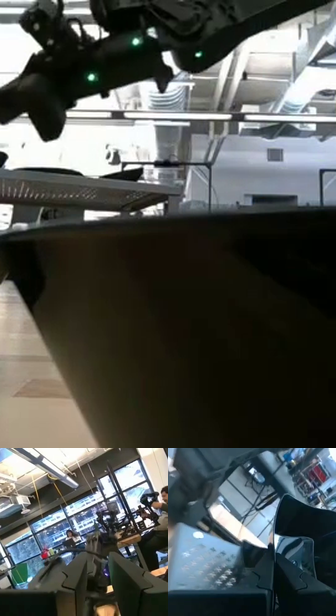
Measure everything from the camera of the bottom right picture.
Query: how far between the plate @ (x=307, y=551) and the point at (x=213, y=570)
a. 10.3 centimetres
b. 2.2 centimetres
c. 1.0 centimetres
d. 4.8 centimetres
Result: a
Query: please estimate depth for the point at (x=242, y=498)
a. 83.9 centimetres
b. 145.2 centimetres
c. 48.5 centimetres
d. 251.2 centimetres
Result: d
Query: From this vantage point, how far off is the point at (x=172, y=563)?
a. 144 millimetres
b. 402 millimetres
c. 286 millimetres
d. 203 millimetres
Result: a
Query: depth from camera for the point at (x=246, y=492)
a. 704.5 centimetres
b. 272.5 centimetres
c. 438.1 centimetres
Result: b
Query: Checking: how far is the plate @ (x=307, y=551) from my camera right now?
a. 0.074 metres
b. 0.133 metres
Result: b
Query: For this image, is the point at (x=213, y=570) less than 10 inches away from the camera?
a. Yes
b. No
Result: a
